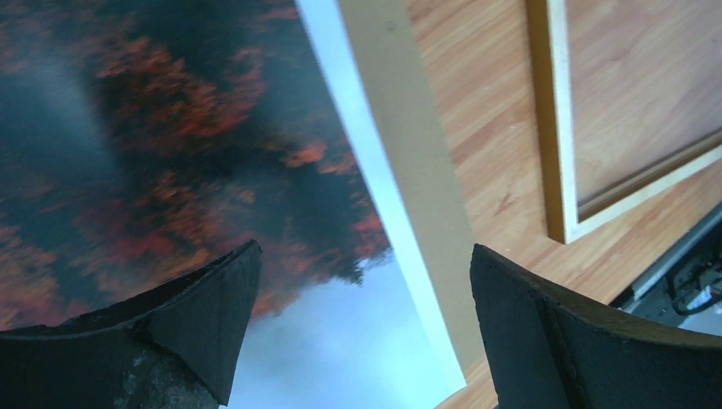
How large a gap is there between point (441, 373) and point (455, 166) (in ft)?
0.618

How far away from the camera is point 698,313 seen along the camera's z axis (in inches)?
19.48

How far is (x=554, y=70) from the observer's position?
267 millimetres

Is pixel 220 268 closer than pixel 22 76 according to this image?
Yes

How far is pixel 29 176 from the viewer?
150 millimetres

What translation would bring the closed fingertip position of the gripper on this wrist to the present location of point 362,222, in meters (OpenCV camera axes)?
(-0.002, -0.008, 0.086)

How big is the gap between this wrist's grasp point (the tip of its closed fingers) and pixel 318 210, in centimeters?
7.6

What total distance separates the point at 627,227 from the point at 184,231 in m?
0.417

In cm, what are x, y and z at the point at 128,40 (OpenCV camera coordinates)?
(-9.7, -6.8, 14.8)

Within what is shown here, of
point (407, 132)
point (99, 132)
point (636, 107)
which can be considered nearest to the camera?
point (99, 132)

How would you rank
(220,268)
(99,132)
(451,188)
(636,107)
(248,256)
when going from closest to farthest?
(220,268)
(248,256)
(99,132)
(451,188)
(636,107)

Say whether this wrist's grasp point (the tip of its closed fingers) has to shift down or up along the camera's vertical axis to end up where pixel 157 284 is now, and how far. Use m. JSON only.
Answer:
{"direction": "down", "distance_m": 0.023}

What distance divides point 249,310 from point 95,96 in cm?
11.0

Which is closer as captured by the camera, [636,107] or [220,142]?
[220,142]

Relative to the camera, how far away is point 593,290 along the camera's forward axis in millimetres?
394

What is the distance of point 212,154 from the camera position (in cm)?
17.9

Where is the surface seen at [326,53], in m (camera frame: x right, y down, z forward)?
(-0.021, -0.078, 0.184)

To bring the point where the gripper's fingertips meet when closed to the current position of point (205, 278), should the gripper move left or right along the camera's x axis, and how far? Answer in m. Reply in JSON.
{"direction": "left", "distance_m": 0.043}

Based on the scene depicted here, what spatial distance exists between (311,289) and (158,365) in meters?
0.163

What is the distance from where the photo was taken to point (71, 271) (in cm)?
17.1

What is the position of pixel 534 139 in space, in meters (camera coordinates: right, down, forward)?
(0.137, -0.056, 0.302)

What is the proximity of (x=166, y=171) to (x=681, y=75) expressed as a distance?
1.470ft

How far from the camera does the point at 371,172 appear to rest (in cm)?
22.4

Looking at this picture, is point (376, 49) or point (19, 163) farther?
point (376, 49)

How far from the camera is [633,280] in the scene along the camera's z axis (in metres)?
0.419

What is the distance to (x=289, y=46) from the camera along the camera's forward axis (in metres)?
0.175

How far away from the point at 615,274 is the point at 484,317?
0.356 m
